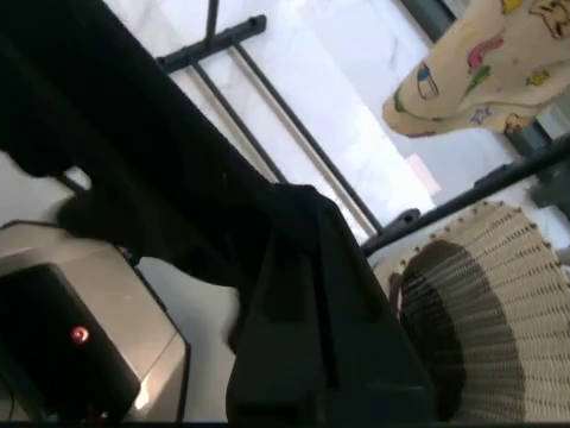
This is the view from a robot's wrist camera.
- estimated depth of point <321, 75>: 116 cm.
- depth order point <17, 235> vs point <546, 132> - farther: Point <546, 132>.
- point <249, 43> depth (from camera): 113 cm.
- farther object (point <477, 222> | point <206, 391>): Point <206, 391>.
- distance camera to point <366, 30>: 126 cm.
